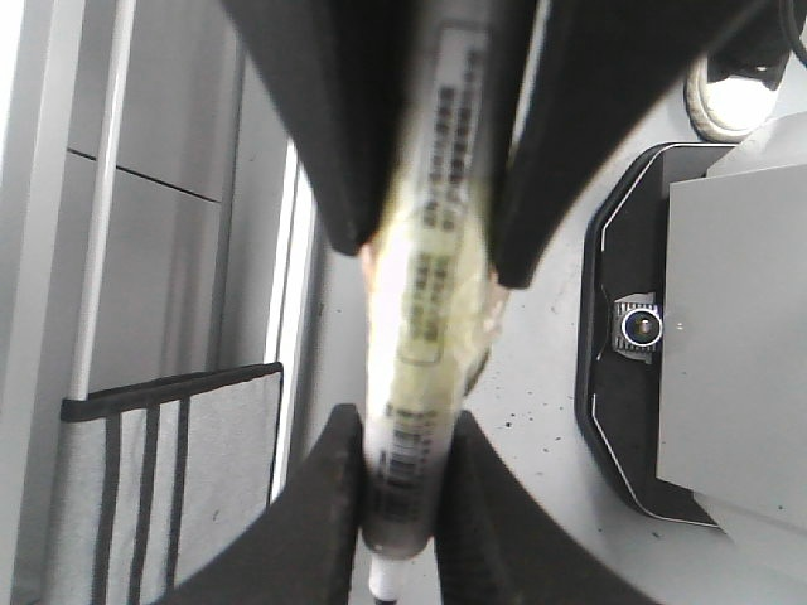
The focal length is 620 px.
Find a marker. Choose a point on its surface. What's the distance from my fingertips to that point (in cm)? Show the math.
Where the fingertips would meet: at (402, 454), depth: about 11.6 cm
Marker: at (435, 299), depth: about 8.0 cm
Ahead = object depth - fingertip depth = 8.0 - 11.6 = -3.6 cm
Right of the fingertips: about 0.4 cm
Down from the fingertips: about -3.0 cm
Straight-line distance = sqrt(ahead^2 + right^2 + down^2) = sqrt((-3.6)^2 + 0.4^2 + (-3.0)^2) = 4.7 cm
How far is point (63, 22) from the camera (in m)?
0.292
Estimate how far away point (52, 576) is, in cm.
33.3
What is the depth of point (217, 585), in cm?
6.2
